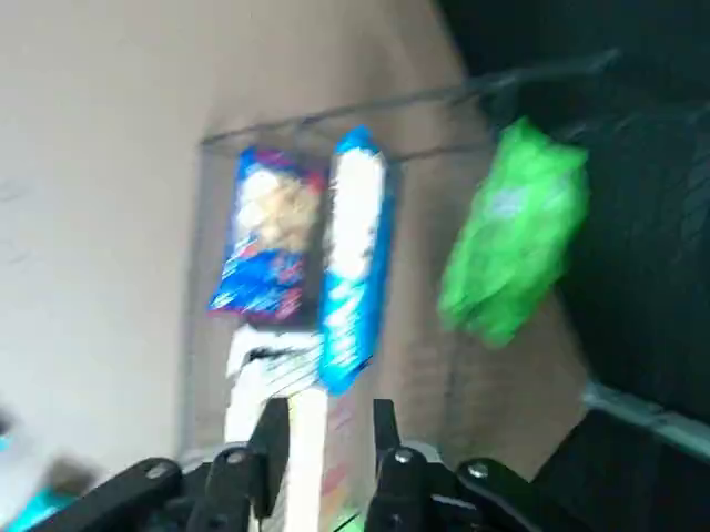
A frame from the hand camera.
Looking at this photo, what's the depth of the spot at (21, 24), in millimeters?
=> 421 millimeters, roughly.
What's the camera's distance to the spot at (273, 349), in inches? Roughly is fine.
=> That's 21 inches.
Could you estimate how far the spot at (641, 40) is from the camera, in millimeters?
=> The camera is 481 millimeters from the spot at (641, 40).
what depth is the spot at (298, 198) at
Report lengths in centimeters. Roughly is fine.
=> The camera is 53 centimeters from the spot at (298, 198).
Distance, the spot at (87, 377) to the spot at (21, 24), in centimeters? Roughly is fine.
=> approx 37 centimeters
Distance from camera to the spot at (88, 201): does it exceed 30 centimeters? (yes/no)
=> Yes.
